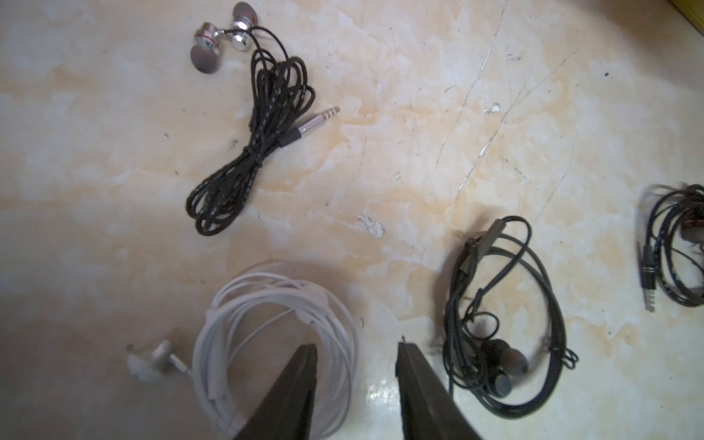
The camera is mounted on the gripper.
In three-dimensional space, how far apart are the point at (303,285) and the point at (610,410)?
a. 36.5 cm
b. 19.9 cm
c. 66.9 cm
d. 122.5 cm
b

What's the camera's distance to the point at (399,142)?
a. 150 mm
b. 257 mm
a

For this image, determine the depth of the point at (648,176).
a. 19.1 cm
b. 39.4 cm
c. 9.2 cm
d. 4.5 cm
a

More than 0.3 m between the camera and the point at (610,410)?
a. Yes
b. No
b

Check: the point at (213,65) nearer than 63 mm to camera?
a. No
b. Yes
a

